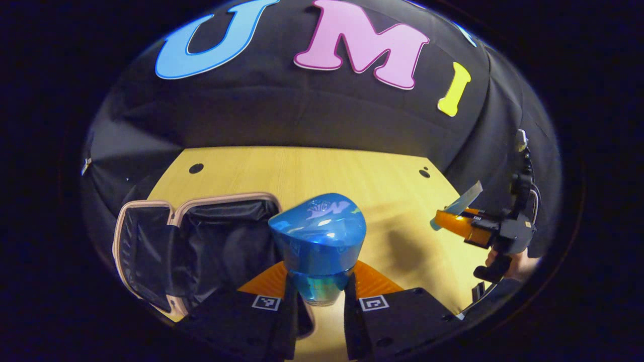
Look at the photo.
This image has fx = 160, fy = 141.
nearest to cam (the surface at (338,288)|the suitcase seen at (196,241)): surface at (338,288)
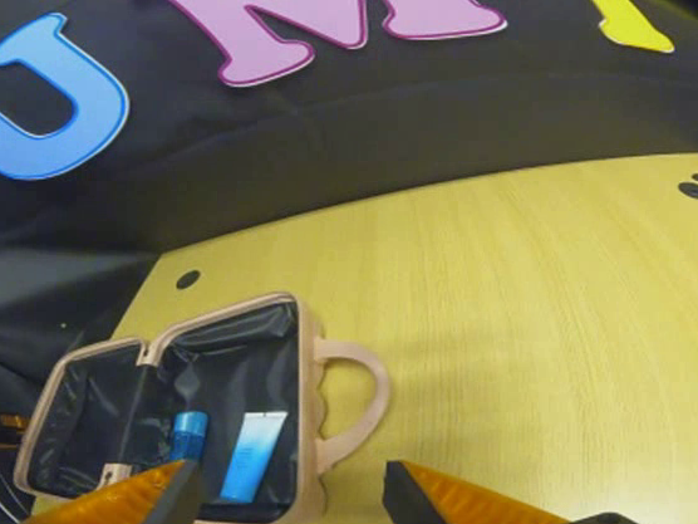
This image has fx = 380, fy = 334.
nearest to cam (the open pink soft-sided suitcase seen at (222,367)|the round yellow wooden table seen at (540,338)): round yellow wooden table
